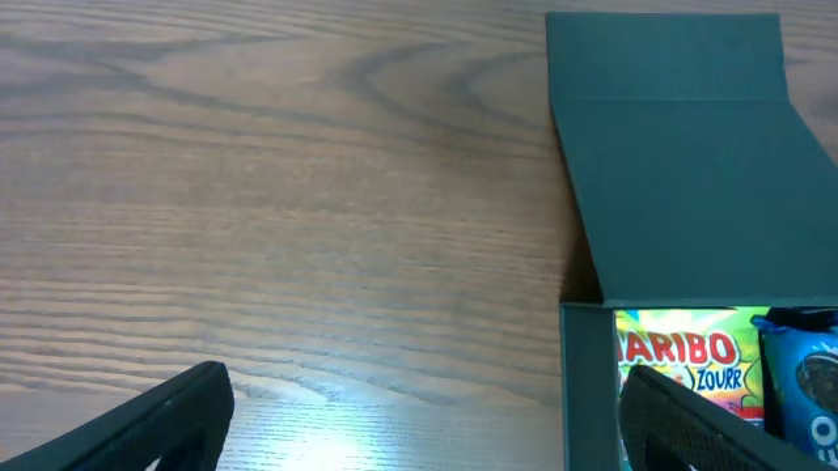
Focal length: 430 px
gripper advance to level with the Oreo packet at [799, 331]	6.3 inches
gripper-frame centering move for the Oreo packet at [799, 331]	right: 10.2 inches; down: 4.5 inches
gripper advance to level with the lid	9.1 inches
